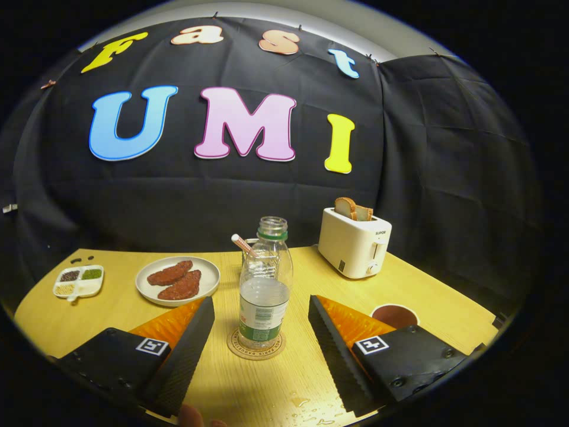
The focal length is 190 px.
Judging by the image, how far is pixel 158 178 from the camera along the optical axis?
1.574 ft

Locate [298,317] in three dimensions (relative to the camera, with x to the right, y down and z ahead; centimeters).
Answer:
(3.0, 21.4, 30.4)

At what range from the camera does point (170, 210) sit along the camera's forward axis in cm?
51.7

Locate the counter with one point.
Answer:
(260, 385)

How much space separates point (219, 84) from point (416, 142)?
99.8cm

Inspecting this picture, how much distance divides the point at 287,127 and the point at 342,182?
0.36 meters

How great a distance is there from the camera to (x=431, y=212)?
0.80 metres

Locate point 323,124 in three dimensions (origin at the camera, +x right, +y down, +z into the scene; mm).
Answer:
(170, -417, 712)

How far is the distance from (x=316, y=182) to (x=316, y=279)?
1.410 feet

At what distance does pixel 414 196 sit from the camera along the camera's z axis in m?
0.88

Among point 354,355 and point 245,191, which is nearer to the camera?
point 354,355

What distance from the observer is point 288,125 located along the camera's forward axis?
632 mm

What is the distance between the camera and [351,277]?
446mm

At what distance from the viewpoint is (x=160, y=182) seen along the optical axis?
0.49 metres

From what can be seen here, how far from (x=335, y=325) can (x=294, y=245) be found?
646mm

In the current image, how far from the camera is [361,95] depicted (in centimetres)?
80.0

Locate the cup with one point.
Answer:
(395, 315)

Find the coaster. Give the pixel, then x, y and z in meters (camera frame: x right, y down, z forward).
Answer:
[255,354], at (-0.034, 0.226, 0.200)

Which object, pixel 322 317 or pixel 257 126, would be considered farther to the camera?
pixel 257 126

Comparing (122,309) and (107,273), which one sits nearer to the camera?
(122,309)
